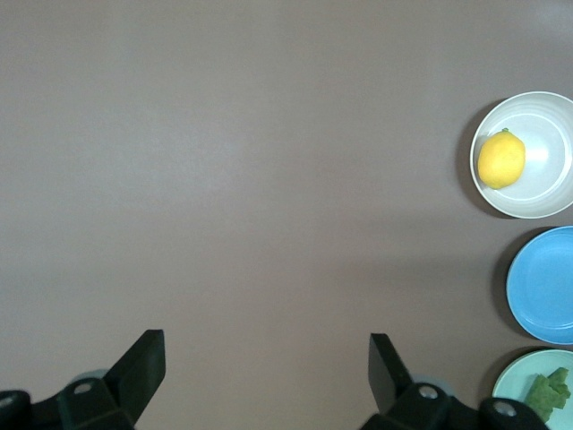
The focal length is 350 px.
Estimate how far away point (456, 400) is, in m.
0.109
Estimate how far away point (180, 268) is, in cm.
59.6
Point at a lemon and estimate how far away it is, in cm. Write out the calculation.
Pixel: (502, 154)
Edge pixels: (482, 145), (520, 176)
Size in pixels = sqrt((520 - 482)**2 + (176 - 145)**2) = 49 px
Real size ~ 7.0 cm
Distance = focal length * real size / size in pixels = 350 * 7.0 / 49 = 50.0 cm
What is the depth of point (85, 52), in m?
0.565
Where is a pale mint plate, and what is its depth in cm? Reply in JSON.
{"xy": [514, 382], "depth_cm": 59.3}
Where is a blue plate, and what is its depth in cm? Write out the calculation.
Pixel: (540, 277)
Edge pixels: (539, 235), (539, 338)
Size in pixels = 338 - 235 = 103 px
Real size ~ 17.5 cm
Distance = focal length * real size / size in pixels = 350 * 17.5 / 103 = 59.5 cm
